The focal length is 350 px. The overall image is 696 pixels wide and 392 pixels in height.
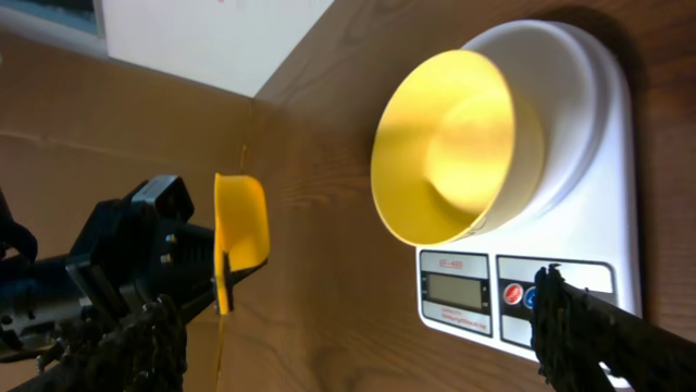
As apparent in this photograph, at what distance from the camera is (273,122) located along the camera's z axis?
0.784 meters

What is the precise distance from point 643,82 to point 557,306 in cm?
18.5

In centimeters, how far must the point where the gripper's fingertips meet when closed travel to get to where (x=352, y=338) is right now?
32.8

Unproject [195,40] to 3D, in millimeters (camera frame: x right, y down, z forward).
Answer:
(-312, -319, 731)

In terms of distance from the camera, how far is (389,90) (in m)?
0.410

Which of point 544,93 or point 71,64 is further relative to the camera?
point 71,64

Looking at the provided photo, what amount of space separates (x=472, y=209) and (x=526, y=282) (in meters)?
0.055

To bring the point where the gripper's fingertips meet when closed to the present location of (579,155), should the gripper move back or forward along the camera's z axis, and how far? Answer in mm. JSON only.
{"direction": "forward", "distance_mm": 83}

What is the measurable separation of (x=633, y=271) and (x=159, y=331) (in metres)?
0.207

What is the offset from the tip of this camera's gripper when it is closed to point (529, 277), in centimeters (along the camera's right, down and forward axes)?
(11.3, 1.6, 11.9)

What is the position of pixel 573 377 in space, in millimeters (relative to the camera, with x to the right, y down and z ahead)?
(47, 37, 71)

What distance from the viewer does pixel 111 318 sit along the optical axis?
0.703ft

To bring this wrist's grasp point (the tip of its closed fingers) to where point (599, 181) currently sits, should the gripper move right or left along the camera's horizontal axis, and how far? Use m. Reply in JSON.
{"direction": "right", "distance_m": 0.131}

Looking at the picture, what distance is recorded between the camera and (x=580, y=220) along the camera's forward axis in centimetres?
18.7

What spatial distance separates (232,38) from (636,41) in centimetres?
69.2

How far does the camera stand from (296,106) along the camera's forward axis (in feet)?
2.215

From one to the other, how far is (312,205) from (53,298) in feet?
1.180

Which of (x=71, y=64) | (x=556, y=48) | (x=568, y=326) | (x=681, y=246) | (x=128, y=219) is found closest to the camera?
(x=568, y=326)

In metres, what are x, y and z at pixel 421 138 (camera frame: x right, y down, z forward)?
(0.058, -0.042, 0.266)

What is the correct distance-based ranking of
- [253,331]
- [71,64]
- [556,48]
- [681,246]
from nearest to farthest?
[681,246], [556,48], [253,331], [71,64]

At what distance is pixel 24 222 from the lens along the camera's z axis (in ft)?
2.285

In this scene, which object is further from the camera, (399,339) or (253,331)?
(253,331)

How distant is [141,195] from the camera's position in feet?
0.854

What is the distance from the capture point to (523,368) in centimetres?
22.8

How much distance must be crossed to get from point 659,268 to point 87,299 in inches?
12.52

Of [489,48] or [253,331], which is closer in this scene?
[489,48]

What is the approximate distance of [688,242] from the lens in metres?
0.170
